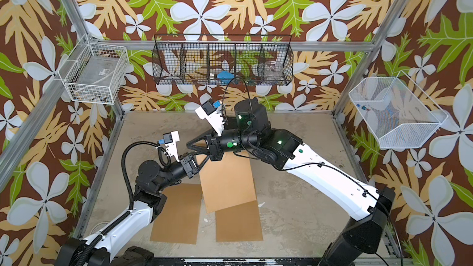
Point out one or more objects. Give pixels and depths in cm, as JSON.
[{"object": "blue item in basket", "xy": [226, 77], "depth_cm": 95.5}, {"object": "black wire basket", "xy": [193, 60], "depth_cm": 101.8}]
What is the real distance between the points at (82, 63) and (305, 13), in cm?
88.0
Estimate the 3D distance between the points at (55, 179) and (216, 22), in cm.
81.6
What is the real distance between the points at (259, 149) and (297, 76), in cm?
72.1
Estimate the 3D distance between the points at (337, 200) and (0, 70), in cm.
85.0
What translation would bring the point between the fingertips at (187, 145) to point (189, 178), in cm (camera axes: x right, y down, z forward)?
0.5, 9.3, 2.6
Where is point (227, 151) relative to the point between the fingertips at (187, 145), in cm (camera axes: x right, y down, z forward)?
10.9, 1.1, -4.8
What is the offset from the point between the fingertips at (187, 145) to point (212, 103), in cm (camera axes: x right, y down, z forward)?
7.2, -11.0, -6.0
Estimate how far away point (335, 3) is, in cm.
84.2
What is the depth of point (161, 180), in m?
0.62
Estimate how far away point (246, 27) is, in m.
0.91
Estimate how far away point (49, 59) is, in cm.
74.7
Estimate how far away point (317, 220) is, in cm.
87.3
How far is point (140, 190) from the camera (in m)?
0.66
